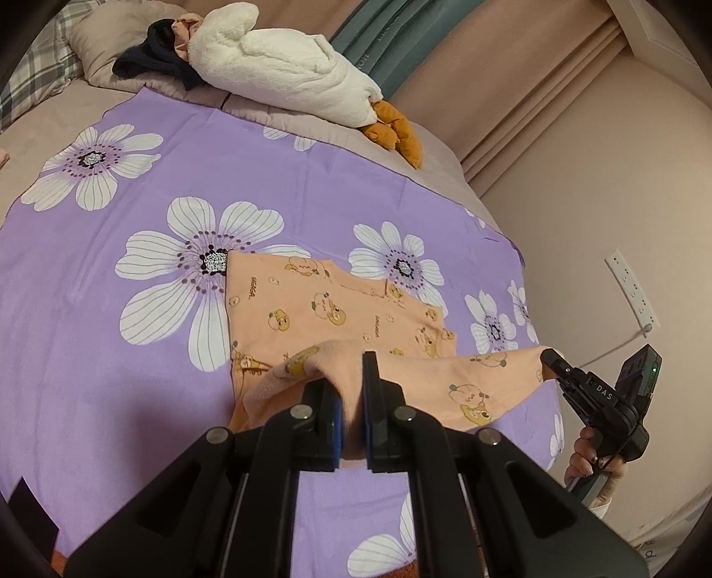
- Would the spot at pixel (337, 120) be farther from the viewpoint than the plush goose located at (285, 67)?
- Yes.
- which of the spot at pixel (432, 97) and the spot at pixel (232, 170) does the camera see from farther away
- The spot at pixel (432, 97).
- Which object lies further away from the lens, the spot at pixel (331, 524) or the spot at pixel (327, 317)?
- The spot at pixel (327, 317).
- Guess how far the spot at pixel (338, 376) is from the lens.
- 10 cm.
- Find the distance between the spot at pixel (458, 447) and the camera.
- 7 cm.
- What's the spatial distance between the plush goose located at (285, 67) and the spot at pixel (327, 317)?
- 50 cm.
